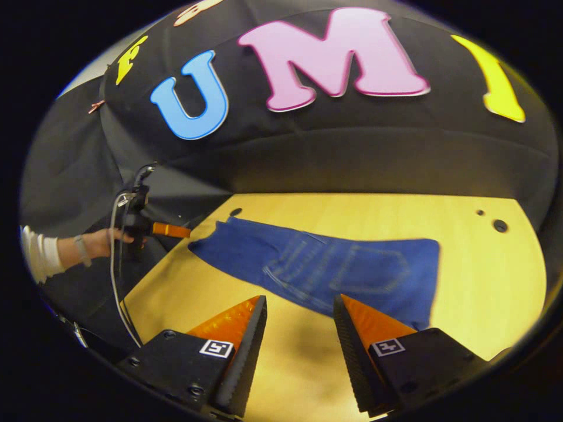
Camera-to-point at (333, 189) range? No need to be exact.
586 millimeters
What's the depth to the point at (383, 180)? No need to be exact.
469 millimeters
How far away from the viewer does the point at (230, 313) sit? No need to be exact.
112 millimeters
